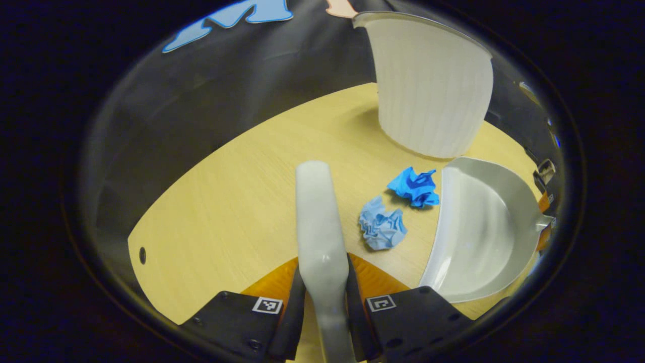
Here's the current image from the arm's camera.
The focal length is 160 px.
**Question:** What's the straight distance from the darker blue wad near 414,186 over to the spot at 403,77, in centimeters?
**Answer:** ~16 cm

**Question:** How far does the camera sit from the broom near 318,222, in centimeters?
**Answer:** ~12 cm

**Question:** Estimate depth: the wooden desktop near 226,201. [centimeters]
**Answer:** ~21 cm

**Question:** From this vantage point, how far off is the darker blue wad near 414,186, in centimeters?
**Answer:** ~16 cm

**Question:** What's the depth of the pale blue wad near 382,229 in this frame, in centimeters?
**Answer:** ~13 cm

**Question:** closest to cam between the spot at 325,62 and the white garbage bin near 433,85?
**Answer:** The white garbage bin near 433,85

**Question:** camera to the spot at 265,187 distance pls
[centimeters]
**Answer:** ~22 cm

